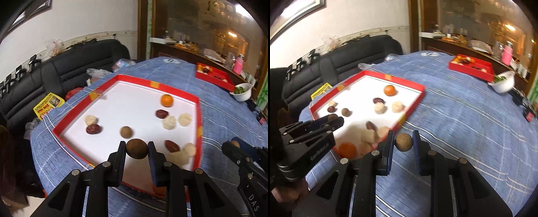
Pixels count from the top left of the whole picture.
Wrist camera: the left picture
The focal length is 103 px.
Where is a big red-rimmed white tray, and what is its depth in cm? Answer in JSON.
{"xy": [132, 79], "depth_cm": 30.9}
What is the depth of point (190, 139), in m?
0.18
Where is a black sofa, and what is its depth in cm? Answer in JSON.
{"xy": [66, 70], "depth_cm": 77.2}
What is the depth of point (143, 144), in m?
0.11
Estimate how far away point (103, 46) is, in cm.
92.1
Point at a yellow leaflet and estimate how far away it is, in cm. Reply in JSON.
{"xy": [49, 105], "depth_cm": 58.6}
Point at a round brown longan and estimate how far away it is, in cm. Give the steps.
Pixel: (136, 148)
Edge pixels: (136, 138), (136, 159)
Apparent size = 159 - 138 = 21 px
Physical size ~ 2.3 cm
Depth = focal length * physical size / apparent size = 103 * 2.3 / 21 = 11.3 cm
